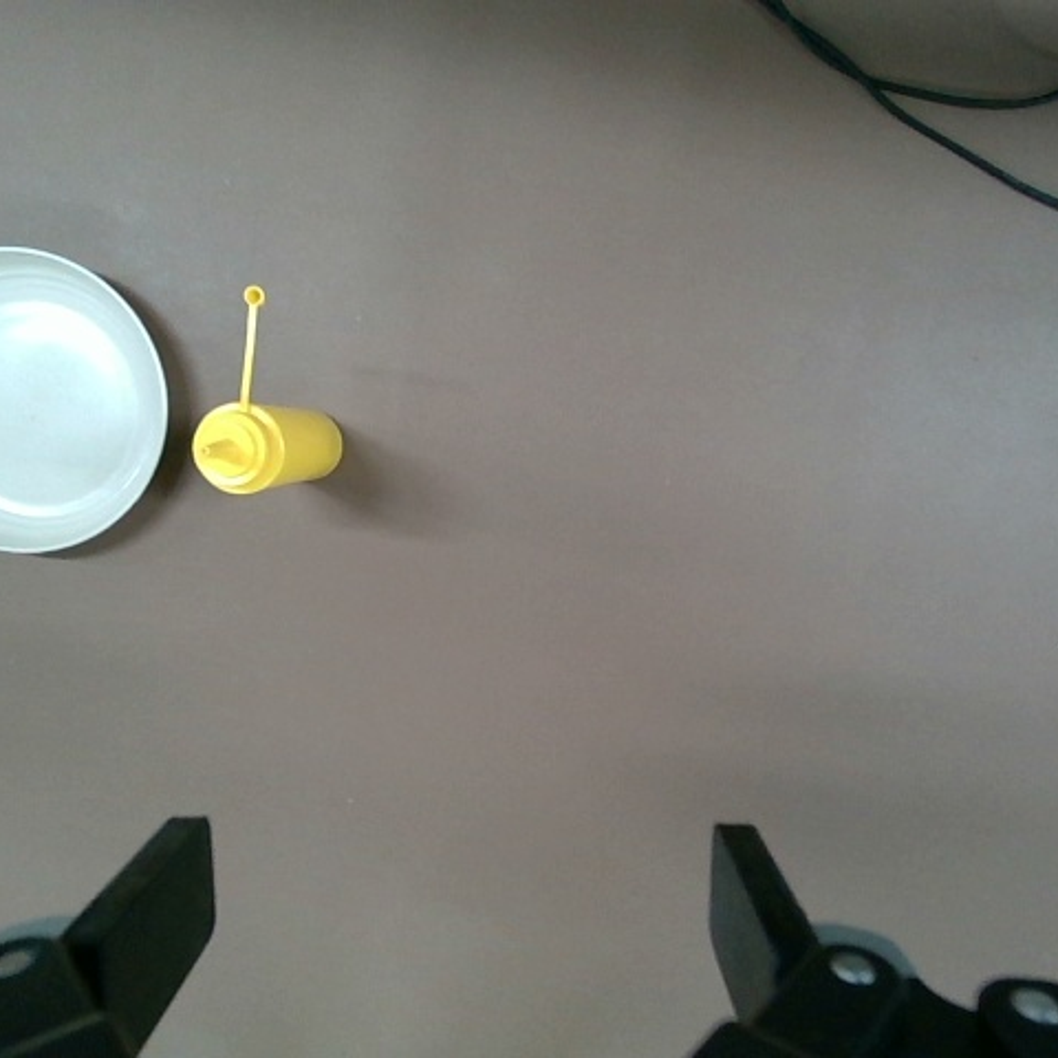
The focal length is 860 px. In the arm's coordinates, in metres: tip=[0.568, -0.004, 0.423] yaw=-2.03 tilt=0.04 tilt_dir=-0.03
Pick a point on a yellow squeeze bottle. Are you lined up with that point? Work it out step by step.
Yellow squeeze bottle: at (247, 446)
Spot straight below the gripper: (514, 569)
Offset right in the picture ≈ -0.130 m
Offset up in the picture ≈ 0.083 m
Picture right, in the arm's axes = (cos(yaw), sin(yaw)) = (cos(-2.03), sin(-2.03)) = (-0.443, -0.896)
Picture up, in the arm's axes = (-sin(yaw), cos(yaw)) = (0.896, -0.443)
Move = offset right * picture right + offset up * picture up = -0.130 * (-0.443, -0.896) + 0.083 * (0.896, -0.443) = (0.132, 0.080) m
New position = tip + move = (0.568, -0.004) + (0.132, 0.080) = (0.700, 0.076) m
Distance to move = sqrt(0.132^2 + 0.080^2) = 0.154 m
Lined up (within 0.02 m)? 0.154 >= 0.02, so no
